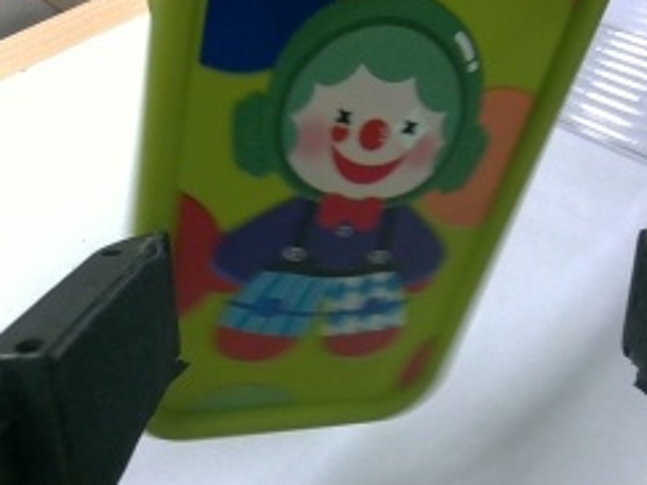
What distance separates pixel (621, 57) from the camera? I need it in inches. Tell me briefly. Answer: 11.8 inches.
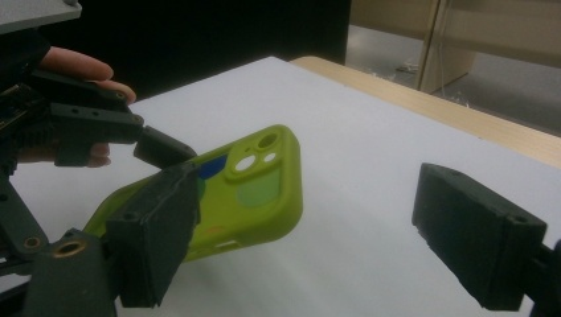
What distance separates pixel (475, 151) from the camera? I need it in inches. Tell me briefly. Answer: 11.9 inches.
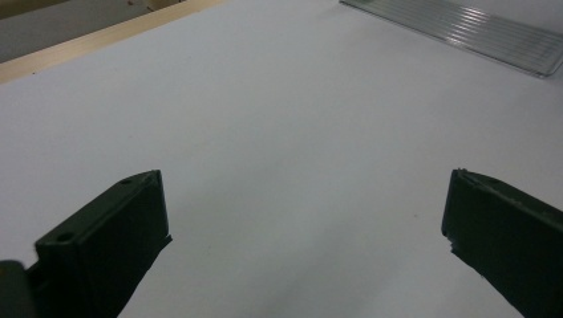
What distance separates pixel (328, 28) from the camera? I need it in inches. Tell me briefly. Answer: 13.6 inches.
